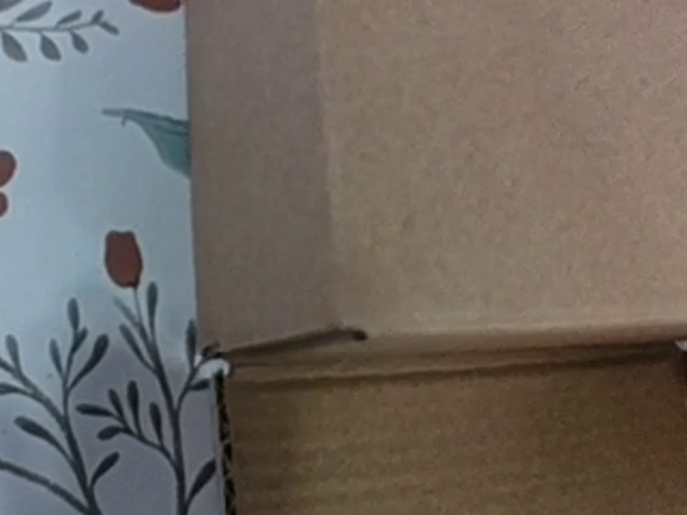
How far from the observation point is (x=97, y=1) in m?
0.122

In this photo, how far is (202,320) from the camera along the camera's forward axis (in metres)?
0.113

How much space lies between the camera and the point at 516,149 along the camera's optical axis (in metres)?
0.071

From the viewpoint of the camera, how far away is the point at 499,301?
67 millimetres

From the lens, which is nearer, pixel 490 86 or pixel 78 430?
pixel 490 86

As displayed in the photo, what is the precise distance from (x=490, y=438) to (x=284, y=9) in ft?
0.279

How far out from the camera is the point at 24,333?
107 millimetres

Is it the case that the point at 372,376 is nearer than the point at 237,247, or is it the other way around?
the point at 237,247

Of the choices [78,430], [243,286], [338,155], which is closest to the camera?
[338,155]

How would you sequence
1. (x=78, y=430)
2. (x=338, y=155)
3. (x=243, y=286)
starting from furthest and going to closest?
(x=78, y=430) → (x=243, y=286) → (x=338, y=155)

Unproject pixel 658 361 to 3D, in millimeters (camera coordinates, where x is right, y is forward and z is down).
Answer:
(66, 144, 21)

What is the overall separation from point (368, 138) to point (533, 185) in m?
0.018

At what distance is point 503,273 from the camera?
6.8cm

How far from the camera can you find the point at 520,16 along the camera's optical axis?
0.245ft

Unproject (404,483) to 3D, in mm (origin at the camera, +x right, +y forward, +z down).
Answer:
(11, 120, 38)

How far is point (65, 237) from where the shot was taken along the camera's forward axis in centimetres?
11.3

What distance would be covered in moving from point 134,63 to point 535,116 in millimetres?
77

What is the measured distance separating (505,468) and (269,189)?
7.7 centimetres

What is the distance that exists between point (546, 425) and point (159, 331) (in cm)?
7.2

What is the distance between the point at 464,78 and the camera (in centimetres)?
7.0

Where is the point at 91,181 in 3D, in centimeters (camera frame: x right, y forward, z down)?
(-4.2, 11.6, -1.3)

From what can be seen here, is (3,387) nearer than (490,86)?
No

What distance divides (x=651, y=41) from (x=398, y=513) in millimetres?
83
